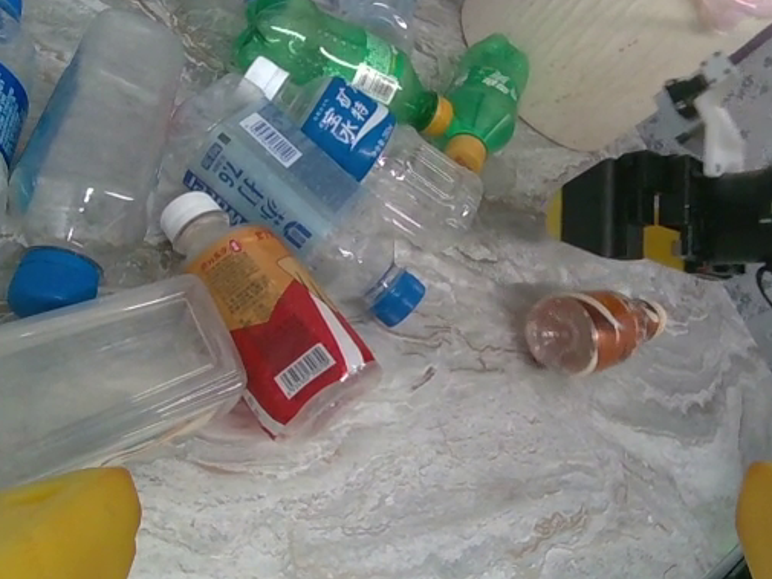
If the image were flipped left-to-right, on which side of the white cap at 190,205 would the blue cap at 54,277 be, left or right?
(1) right
(2) left
Answer: 1
Suppose the picture is shown in a mirror. Does the blue cap at 54,277 then appear on the right?
(1) no
(2) yes
Answer: 2
